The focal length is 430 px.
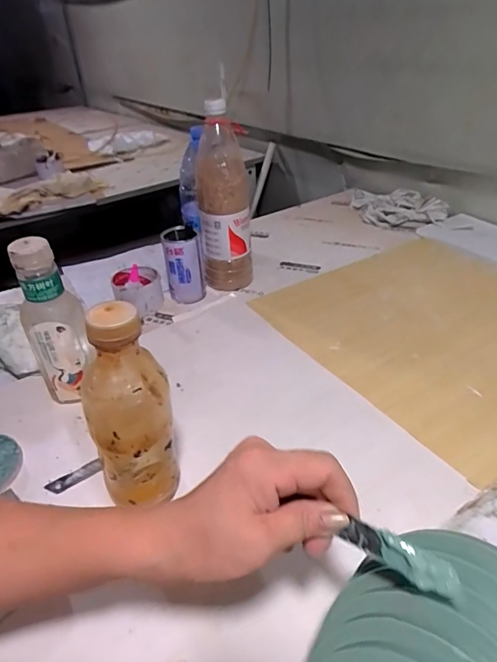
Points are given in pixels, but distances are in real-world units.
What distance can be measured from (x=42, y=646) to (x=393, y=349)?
0.502m

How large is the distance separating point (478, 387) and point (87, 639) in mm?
489

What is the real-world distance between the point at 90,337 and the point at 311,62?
122.2cm

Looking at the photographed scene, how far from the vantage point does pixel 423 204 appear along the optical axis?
98.6cm

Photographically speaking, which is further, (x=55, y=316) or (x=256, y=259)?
(x=256, y=259)

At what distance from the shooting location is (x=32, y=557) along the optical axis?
24.7 centimetres

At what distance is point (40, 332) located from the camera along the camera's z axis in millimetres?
470

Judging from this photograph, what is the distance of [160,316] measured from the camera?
73.3cm

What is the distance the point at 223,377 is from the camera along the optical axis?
0.561m

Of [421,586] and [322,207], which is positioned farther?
[322,207]

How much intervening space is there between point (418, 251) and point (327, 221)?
0.938ft

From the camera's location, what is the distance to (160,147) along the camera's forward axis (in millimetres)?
1865

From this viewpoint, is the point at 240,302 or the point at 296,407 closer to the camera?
the point at 296,407

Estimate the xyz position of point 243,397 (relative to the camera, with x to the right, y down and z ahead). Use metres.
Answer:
(-0.007, 0.082, 0.524)

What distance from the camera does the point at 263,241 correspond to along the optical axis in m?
0.969

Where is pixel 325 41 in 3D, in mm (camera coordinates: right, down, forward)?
(217, -816, 1205)

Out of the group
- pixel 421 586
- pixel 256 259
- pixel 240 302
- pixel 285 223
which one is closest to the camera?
pixel 421 586

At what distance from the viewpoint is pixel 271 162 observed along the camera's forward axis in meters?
1.485

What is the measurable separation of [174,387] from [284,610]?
0.951 ft

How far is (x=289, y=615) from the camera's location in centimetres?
33.7

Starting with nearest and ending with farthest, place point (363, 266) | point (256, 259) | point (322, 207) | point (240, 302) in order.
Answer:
point (240, 302) → point (363, 266) → point (256, 259) → point (322, 207)

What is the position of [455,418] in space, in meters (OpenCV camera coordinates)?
(0.245, 0.103, 0.505)

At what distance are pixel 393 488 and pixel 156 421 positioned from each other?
0.797ft
